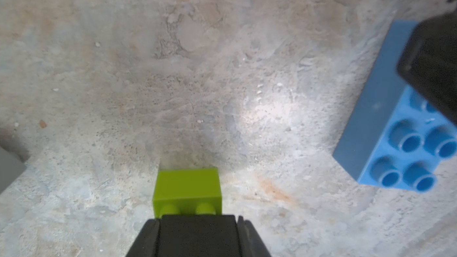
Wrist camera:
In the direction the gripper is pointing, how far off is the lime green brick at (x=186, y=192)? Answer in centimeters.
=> 0.7
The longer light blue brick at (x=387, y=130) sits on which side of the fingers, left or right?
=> right
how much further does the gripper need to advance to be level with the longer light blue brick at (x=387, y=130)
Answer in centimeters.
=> 0.8
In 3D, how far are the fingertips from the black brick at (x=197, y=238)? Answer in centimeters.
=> 1.8
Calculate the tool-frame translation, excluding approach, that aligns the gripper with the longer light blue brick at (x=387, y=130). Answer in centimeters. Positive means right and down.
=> 7.1, -4.3
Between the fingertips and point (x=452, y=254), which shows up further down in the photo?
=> point (x=452, y=254)
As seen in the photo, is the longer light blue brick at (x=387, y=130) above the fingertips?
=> yes
